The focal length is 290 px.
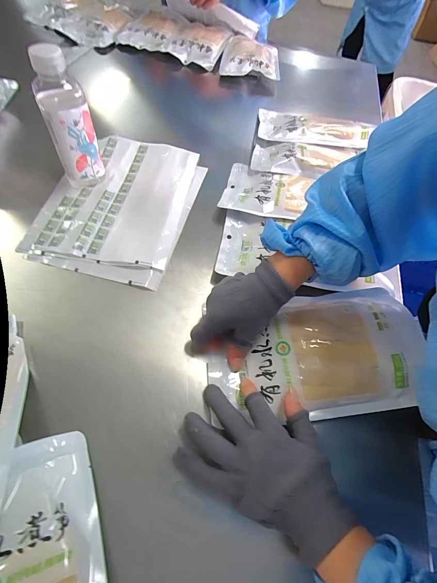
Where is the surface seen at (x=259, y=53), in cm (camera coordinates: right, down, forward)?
(11.8, -68.2, 82.6)

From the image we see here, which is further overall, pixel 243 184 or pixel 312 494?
pixel 243 184

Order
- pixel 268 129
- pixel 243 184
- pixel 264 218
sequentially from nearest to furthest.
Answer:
pixel 264 218, pixel 243 184, pixel 268 129

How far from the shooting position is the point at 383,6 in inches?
69.70

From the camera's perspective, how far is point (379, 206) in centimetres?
27.7

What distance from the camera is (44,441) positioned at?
0.895 ft

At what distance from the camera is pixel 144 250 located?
42.1cm

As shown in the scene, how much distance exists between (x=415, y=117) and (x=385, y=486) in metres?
0.398

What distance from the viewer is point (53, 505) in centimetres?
24.6

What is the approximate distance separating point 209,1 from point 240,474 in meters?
1.115

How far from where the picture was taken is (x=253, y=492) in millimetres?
254

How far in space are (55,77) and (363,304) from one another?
49.5 cm

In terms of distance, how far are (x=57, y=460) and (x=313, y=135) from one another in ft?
2.255

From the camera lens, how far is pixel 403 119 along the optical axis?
10.10 inches

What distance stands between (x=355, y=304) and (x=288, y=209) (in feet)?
0.643

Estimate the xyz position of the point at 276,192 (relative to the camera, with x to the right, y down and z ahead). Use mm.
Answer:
(99, -169, 490)

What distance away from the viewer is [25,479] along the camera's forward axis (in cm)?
25.2

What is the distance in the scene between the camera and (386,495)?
343 mm

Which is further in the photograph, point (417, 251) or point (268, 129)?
point (268, 129)

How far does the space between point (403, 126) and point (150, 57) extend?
807 millimetres

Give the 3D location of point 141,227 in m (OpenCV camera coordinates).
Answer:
(-0.118, -0.098, 0.443)

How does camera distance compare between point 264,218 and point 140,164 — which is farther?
point 140,164

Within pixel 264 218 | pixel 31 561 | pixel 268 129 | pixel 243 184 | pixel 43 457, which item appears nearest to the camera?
pixel 31 561
